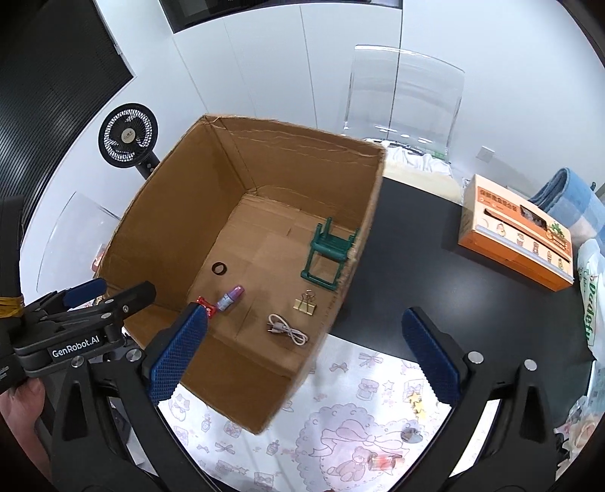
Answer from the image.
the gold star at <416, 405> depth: 28.5 cm
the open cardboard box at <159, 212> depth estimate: 29.4 cm
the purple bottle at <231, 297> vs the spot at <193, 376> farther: the purple bottle at <231, 297>
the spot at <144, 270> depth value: 29.4 cm
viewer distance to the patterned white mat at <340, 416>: 30.0 cm
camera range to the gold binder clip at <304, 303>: 37.0 cm
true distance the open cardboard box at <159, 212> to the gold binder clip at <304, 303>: 26.9 cm
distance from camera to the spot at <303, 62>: 91.2 cm
